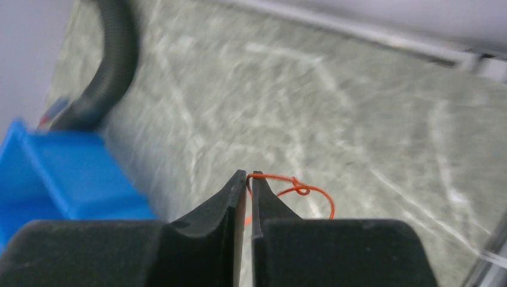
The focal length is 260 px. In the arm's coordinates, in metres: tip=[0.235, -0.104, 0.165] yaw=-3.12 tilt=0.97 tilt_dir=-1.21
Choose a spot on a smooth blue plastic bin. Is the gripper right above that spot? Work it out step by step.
Smooth blue plastic bin: pixel (64, 182)
Going straight down, the gripper lands at: (315, 161)
Offset right in the picture ≈ -0.294 m
Offset up in the picture ≈ -0.029 m
Picture right, in the arm's axes = (cos(yaw), sin(yaw)) = (cos(-3.12), sin(-3.12)) = (-1.000, -0.022)
Picture up, in the arm's axes = (-sin(yaw), cos(yaw)) = (0.022, -1.000)
Move = offset right × picture right + offset up × picture up = -0.294 × (-1.000, -0.022) + (-0.029) × (0.022, -1.000) = (0.293, 0.035) m
New position = tip + move = (0.235, -0.104) + (0.293, 0.035) = (0.528, -0.069) m
Distance to move = √(0.293² + 0.035²) = 0.295 m
Lined up (within 0.02 m)? 0.295 ≥ 0.02, so no
